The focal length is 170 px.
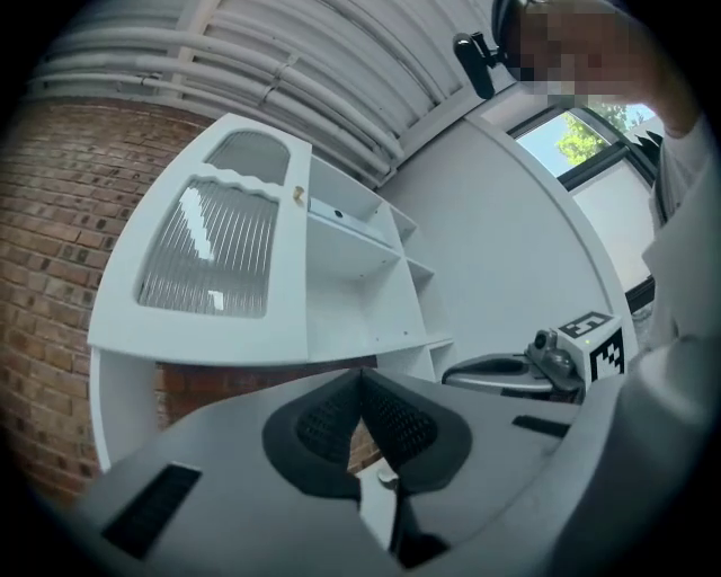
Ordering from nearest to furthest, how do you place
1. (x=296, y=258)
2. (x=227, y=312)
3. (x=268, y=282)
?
1. (x=227, y=312)
2. (x=268, y=282)
3. (x=296, y=258)

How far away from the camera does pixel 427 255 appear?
2.952 feet

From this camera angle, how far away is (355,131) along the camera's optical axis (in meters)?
1.19

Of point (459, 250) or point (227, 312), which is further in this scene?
point (459, 250)

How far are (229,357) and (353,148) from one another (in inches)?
53.29

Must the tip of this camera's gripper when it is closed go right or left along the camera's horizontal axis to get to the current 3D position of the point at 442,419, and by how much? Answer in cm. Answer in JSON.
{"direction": "right", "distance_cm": 2.3}

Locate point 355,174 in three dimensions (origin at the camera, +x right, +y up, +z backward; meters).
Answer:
(-0.044, 0.940, -1.284)

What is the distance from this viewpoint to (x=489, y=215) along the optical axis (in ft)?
2.77

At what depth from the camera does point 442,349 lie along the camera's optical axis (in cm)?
76.9

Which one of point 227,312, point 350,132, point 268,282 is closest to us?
point 227,312

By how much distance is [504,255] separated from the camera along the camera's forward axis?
0.78m

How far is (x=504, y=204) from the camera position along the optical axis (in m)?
0.78

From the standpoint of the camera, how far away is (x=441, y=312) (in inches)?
31.27

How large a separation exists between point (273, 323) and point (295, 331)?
3.6cm

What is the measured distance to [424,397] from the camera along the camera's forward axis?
0.07 m

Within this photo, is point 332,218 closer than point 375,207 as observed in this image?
Yes

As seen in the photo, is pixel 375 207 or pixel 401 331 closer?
pixel 401 331

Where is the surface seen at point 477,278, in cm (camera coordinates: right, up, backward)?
(67.5, 3.7, -87.4)

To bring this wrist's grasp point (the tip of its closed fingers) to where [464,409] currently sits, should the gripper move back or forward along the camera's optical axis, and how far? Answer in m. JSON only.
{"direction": "back", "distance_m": 0.057}

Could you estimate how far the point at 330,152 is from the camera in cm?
105.3

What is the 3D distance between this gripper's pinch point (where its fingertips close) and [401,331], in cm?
52.3

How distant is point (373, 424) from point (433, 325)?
2.679 ft

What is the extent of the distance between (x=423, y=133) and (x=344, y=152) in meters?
0.70

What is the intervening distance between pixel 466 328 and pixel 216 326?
108.1 centimetres

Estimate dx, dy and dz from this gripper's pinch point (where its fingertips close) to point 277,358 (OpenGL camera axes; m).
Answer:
(-0.123, -0.049, -0.101)

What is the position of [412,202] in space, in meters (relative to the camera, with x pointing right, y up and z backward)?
(0.422, 0.673, -1.263)

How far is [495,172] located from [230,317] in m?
1.44
